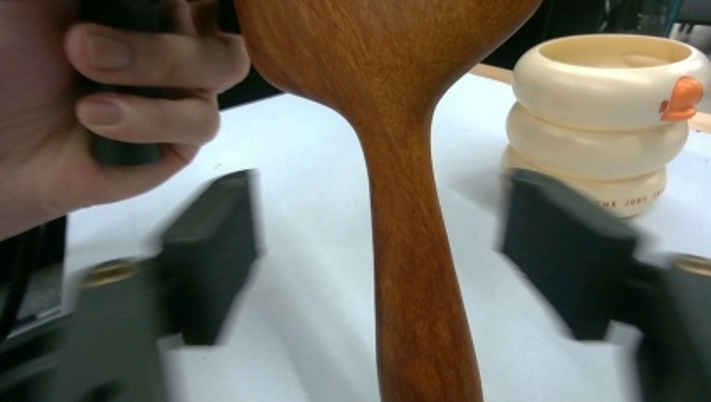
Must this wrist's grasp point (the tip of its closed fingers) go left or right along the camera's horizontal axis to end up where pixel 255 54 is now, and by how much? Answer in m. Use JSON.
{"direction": "left", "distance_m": 0.037}

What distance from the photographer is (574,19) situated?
46.74 inches

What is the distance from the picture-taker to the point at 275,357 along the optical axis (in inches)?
7.26

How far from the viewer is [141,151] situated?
0.482ft

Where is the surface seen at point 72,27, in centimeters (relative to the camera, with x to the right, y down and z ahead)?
(-9.1, -5.6, 11.6)

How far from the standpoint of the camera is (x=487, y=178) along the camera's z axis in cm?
29.6

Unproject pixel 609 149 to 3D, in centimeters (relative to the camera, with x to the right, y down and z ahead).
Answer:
(14.4, -2.9, 20.5)

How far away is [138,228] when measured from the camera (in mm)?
288

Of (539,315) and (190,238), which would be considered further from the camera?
(539,315)

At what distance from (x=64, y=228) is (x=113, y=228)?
0.047 m

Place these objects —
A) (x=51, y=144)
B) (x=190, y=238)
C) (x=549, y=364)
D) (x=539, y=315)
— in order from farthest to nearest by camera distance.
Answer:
1. (x=539, y=315)
2. (x=549, y=364)
3. (x=51, y=144)
4. (x=190, y=238)

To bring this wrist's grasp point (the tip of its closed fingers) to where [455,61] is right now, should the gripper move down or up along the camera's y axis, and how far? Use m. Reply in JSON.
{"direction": "up", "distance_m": 0.040}

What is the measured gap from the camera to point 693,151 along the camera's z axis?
0.297 m

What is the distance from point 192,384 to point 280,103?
0.387 metres

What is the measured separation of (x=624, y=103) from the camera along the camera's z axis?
187 millimetres

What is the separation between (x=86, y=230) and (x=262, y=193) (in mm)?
144

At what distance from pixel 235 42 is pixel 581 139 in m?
0.192

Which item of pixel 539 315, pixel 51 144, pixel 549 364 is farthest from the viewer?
pixel 539 315

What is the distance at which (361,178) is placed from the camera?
317mm

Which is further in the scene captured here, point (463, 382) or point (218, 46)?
point (218, 46)

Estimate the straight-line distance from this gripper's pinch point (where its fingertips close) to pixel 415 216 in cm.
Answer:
2.1

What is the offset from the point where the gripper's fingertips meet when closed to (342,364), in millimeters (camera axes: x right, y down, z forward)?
(-15, 74, 65)

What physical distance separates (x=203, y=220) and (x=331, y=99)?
48 mm

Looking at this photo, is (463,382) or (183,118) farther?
(183,118)

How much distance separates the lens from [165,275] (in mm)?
68

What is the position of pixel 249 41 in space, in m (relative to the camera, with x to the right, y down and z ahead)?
(-0.030, -0.046, 0.103)

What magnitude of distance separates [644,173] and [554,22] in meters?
1.196
